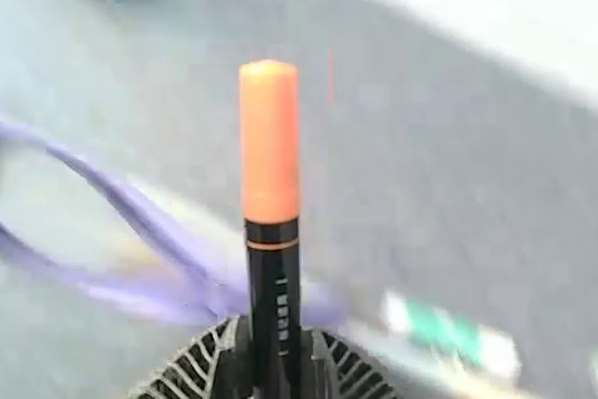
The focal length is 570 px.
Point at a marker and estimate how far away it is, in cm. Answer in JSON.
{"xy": [270, 150], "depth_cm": 10.6}
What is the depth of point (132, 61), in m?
0.54
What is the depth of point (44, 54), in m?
0.56
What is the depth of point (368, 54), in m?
0.53
